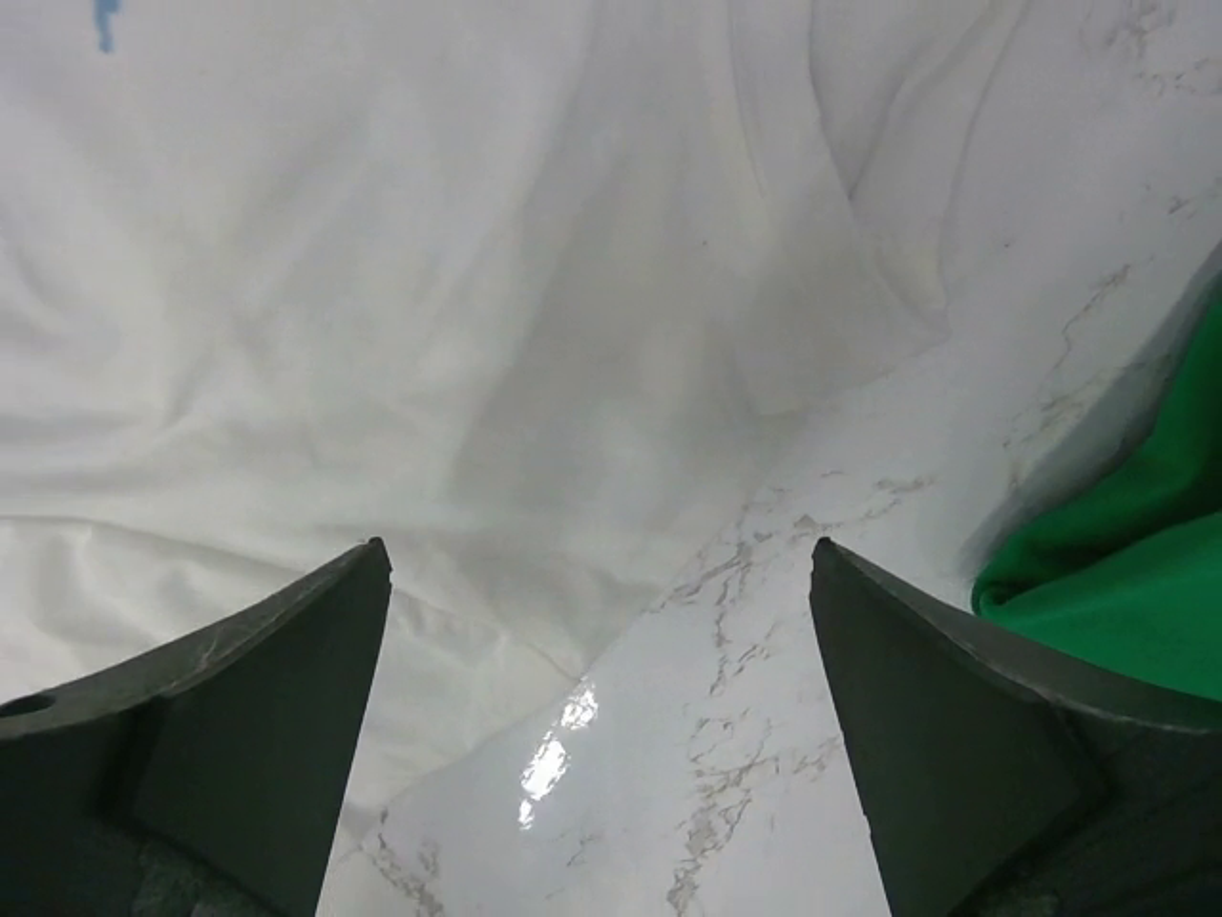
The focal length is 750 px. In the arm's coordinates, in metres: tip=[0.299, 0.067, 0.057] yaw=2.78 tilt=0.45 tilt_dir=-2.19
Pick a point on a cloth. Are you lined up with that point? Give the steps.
Cloth: pixel (1110, 581)
Where the gripper would land: (576, 465)
Error right in the image ≈ 0.130 m
Error up in the image ≈ -0.025 m
Image right, in the arm's axes = (cos(yaw), sin(yaw)) = (cos(2.78), sin(2.78)) = (-0.935, 0.354)
Image up, in the arm's axes = (-sin(yaw), cos(yaw)) = (-0.354, -0.935)
Move = error right × image right + error up × image up = 0.130 × (-0.935, 0.354) + (-0.025) × (-0.354, -0.935) = (-0.113, 0.069) m
Goal = tip + move = (0.299, 0.067) + (-0.113, 0.069) = (0.186, 0.136) m
Distance to move = √((-0.113)² + 0.069²) = 0.132 m
Lined up (within 0.02 m)? 0.132 ≥ 0.02, so no
